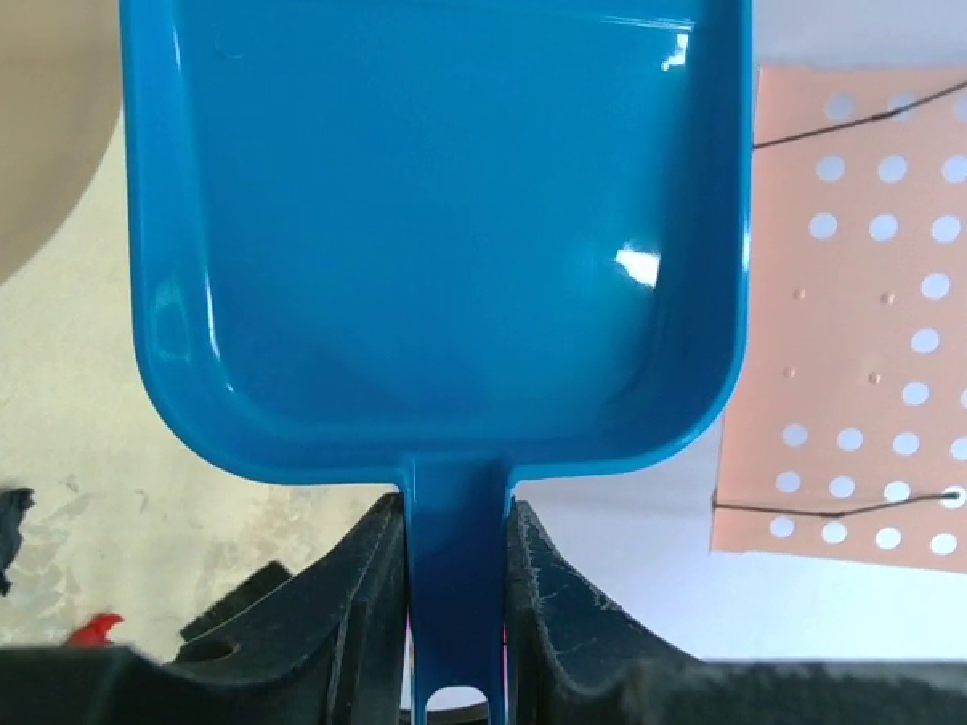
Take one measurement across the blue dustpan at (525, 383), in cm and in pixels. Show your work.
Physical span ≈ 11.0 cm
Edges: (146, 383), (732, 383)
Apparent span = 732 − 146 = 586 px
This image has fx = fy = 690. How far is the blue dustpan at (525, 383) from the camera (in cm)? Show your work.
Distance from the camera = focal length × physical span ÷ apparent span = 690 × 11.0 ÷ 586 = 13.0 cm
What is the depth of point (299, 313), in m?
0.14
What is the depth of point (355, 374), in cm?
14.5
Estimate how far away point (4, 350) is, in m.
0.42
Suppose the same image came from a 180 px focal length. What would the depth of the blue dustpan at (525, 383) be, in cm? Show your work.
Distance from the camera = focal length × physical span ÷ apparent span = 180 × 11.0 ÷ 586 = 3.4 cm
